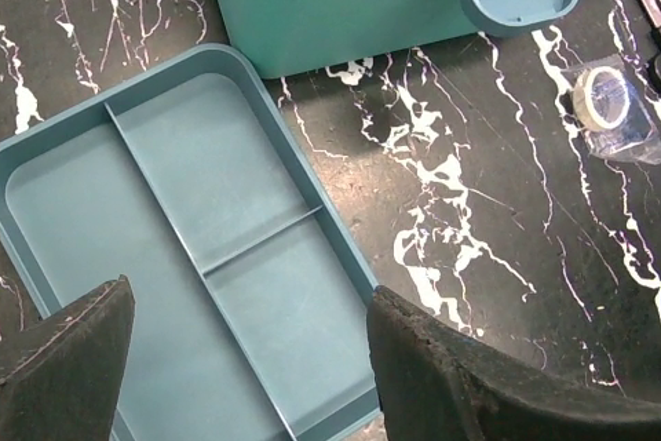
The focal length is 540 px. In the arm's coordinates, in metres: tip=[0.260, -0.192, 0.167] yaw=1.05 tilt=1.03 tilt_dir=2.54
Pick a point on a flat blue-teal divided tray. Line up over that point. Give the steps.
Flat blue-teal divided tray: pixel (174, 295)
Going straight down, the gripper lands at: (215, 306)
Gap right in the picture ≈ -0.023 m
Gap up in the picture ≈ 0.005 m
Picture right, in the arm's axes = (cos(yaw), sin(yaw)) = (cos(1.05), sin(1.05)) = (0.498, 0.867)
Picture up, in the arm's axes = (-sin(yaw), cos(yaw)) = (-0.867, 0.498)
Move = gap right × picture right + gap up × picture up = -0.023 × (0.498, 0.867) + 0.005 × (-0.867, 0.498) = (-0.016, -0.017) m
New position = tip + move = (0.260, -0.192) + (-0.016, -0.017) = (0.244, -0.209) m
Distance to move = √((-0.016)² + (-0.017)²) = 0.023 m
Lined up before moving (within 0.02 m)? 0.023 ≥ 0.02, so no
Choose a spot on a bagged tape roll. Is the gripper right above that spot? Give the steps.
Bagged tape roll: pixel (610, 102)
Going straight down, the gripper lands at: (215, 306)
Gap right in the picture ≈ 0.231 m
Gap up in the picture ≈ 0.120 m
Picture right, in the arm's axes = (cos(yaw), sin(yaw)) = (cos(1.05), sin(1.05)) = (0.498, 0.867)
Picture up, in the arm's axes = (-sin(yaw), cos(yaw)) = (-0.867, 0.498)
Move = gap right × picture right + gap up × picture up = 0.231 × (0.498, 0.867) + 0.120 × (-0.867, 0.498) = (0.011, 0.260) m
New position = tip + move = (0.260, -0.192) + (0.011, 0.260) = (0.271, 0.068) m
Distance to move = √(0.011² + 0.260²) = 0.260 m
Lined up (within 0.02 m)? 0.260 ≥ 0.02, so no
